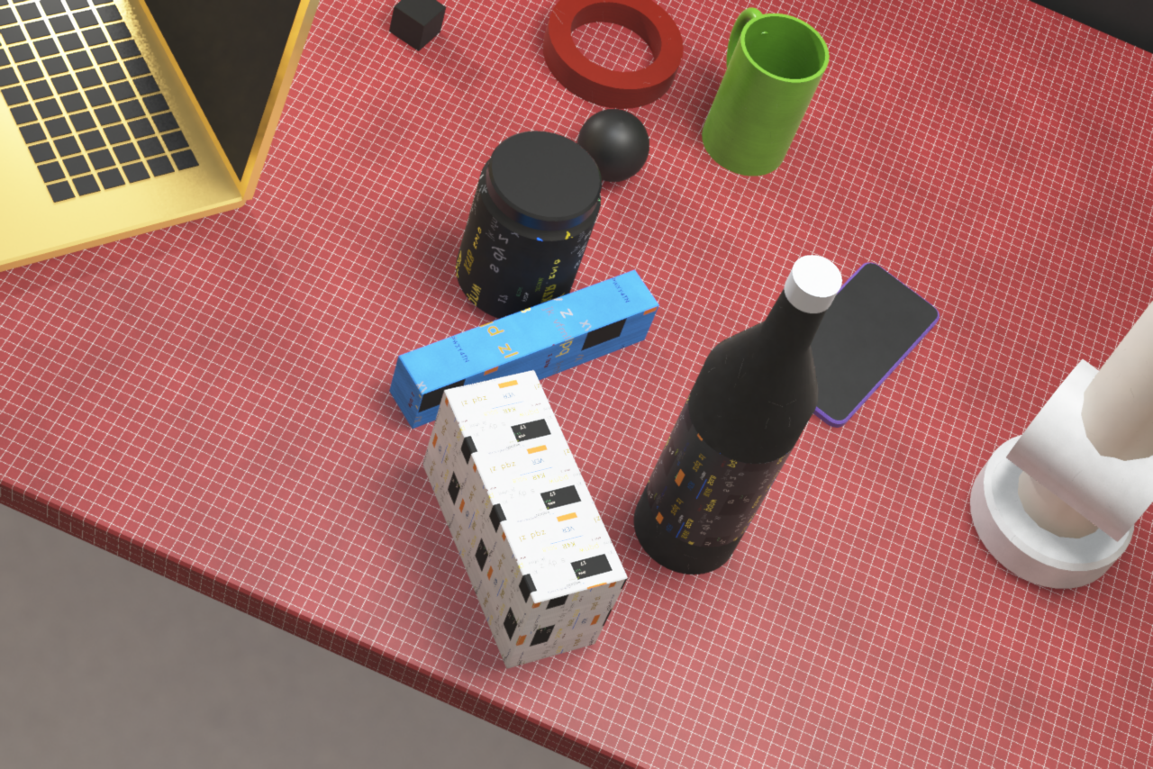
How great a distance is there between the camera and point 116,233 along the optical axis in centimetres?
147.2

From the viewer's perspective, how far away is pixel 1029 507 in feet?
4.834

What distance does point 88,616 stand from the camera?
2.134m

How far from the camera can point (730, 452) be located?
130.2 centimetres

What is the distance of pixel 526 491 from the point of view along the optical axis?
1325 millimetres

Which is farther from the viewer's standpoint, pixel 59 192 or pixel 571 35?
pixel 571 35

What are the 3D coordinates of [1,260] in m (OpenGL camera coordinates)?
(-0.402, 0.087, -1.436)

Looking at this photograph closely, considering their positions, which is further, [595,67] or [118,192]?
[595,67]

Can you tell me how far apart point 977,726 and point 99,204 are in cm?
72.3

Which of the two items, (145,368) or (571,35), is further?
(571,35)

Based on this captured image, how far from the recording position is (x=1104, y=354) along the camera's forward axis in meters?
1.626

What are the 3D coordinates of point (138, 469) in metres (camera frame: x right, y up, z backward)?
(-0.295, -0.057, -1.382)

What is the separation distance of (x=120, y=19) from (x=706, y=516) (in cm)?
61.2

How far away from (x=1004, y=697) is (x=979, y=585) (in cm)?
8.8

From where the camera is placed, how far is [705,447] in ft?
4.308

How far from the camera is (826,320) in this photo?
157.3 centimetres

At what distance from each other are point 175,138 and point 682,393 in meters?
0.422
